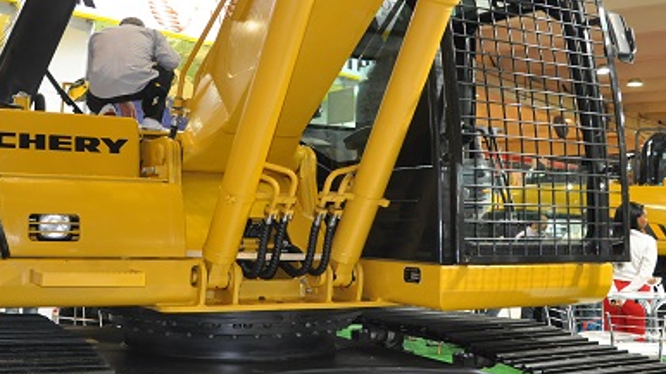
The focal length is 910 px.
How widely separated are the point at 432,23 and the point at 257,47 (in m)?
0.59

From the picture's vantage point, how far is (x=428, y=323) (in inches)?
173

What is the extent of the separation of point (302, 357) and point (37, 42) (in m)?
1.77

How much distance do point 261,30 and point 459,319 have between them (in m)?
2.07

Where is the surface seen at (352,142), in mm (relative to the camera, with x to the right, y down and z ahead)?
(86, -197, 4008)

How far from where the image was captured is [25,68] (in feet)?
12.9

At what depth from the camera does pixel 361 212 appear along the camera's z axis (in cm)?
324

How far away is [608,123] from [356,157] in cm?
106

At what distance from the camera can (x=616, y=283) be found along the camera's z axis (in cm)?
836

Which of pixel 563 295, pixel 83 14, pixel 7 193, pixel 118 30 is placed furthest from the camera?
pixel 83 14

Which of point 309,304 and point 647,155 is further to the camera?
point 647,155

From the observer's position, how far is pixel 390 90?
304 centimetres

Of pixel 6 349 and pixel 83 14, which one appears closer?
pixel 6 349

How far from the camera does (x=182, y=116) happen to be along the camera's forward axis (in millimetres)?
3703

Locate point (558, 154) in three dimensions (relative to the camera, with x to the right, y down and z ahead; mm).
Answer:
(887, -130, 3647)

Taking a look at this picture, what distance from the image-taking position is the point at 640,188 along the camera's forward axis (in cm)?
1328

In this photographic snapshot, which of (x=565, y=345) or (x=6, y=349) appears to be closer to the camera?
(x=6, y=349)

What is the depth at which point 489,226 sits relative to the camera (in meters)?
3.49

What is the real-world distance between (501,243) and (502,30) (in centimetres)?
91

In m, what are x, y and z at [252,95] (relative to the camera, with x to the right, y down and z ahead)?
(-0.25, -0.28, 2.82)

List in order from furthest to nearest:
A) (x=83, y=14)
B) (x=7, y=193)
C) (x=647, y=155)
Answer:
1. (x=647, y=155)
2. (x=83, y=14)
3. (x=7, y=193)

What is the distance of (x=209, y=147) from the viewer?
3434mm

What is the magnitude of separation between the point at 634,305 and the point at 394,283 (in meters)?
5.03
